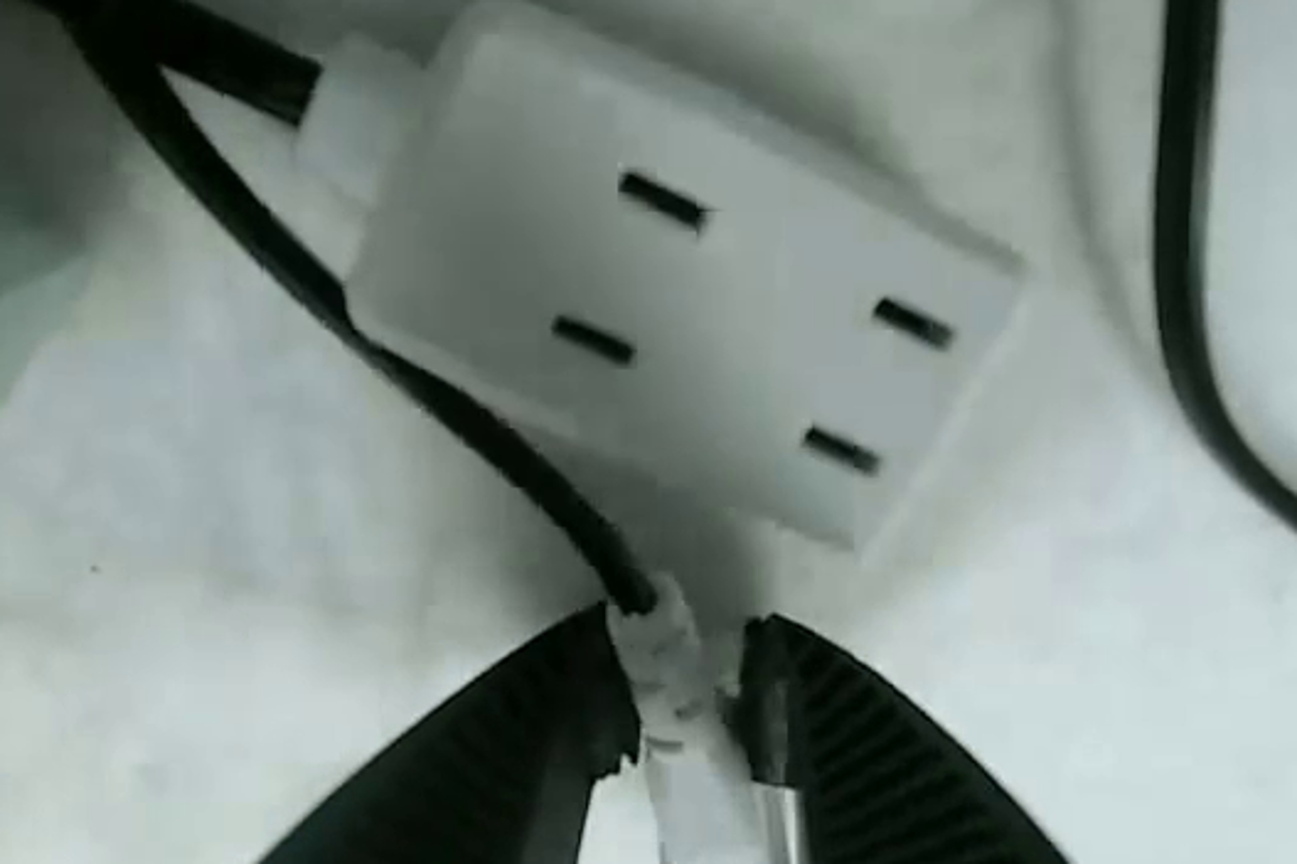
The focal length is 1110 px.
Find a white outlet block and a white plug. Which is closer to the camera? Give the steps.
White outlet block: pixel (685, 316), depth ≈ 9.7 cm
White plug: pixel (710, 820), depth ≈ 12.5 cm
Compare the depths: 9.7 < 12.5
Answer: white outlet block
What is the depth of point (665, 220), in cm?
9.3
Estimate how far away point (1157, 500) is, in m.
0.14
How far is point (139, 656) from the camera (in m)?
0.12
